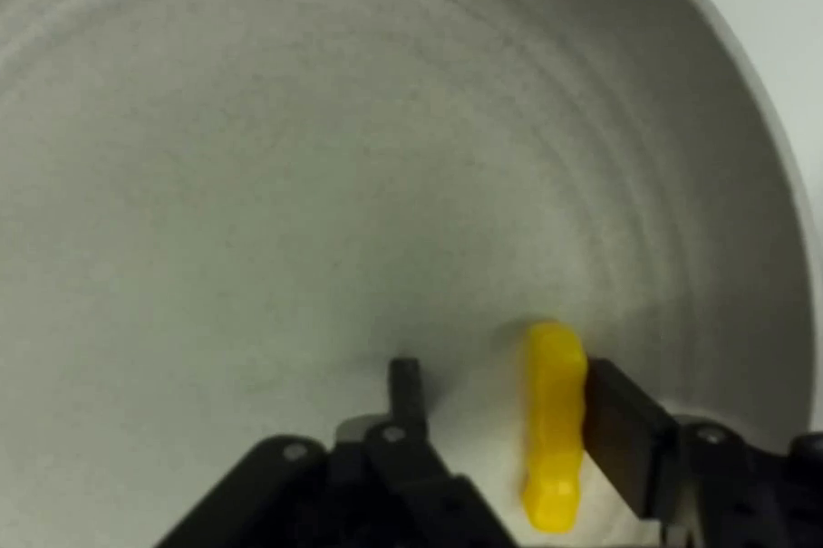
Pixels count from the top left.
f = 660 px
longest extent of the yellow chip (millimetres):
55
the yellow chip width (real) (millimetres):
14
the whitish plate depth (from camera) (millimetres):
171
